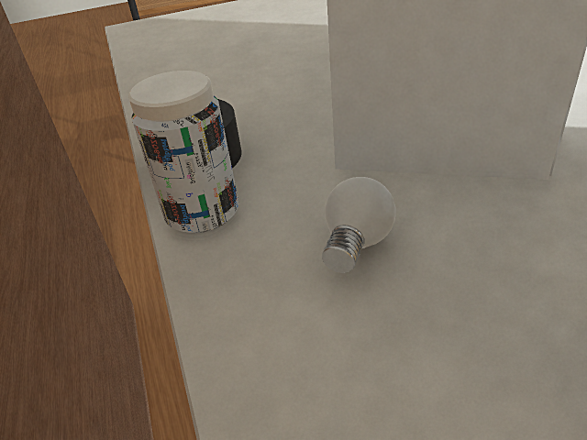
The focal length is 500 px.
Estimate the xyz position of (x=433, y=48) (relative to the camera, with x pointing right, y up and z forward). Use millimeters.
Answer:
(115, 141, 409)

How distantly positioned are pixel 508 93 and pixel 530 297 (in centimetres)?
17.4

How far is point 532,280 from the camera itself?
1.199 feet

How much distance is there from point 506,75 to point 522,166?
0.09m

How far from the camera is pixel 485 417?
28.8cm

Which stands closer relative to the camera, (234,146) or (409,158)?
(409,158)

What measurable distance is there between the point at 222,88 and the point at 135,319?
88.6 centimetres

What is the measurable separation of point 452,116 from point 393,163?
7.2 centimetres

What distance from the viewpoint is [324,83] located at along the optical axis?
26.38 inches

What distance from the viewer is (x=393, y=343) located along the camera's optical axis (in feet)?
1.10

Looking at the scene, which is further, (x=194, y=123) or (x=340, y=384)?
(x=194, y=123)

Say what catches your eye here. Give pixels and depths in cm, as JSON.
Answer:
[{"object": "bulb", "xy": [356, 220], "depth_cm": 37.1}, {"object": "jar", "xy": [185, 149], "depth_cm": 38.7}]

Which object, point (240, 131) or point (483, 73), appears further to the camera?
point (240, 131)

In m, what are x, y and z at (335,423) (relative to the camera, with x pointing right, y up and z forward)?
(0.025, -0.120, 0.294)

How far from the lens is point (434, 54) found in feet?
1.35

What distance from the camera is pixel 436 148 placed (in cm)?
46.5

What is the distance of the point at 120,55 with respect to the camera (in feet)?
2.74

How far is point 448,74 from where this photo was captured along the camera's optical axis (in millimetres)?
420
